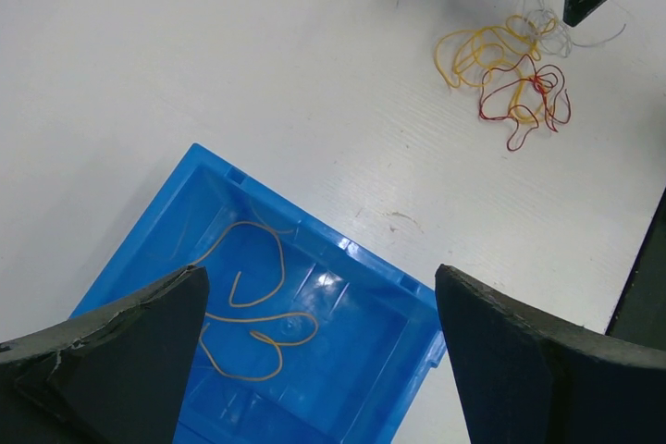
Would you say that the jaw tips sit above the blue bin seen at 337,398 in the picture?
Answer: yes
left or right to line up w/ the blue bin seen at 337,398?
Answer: right
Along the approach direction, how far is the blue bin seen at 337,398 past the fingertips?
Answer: about 0.028 meters
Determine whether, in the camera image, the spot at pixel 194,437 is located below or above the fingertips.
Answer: below
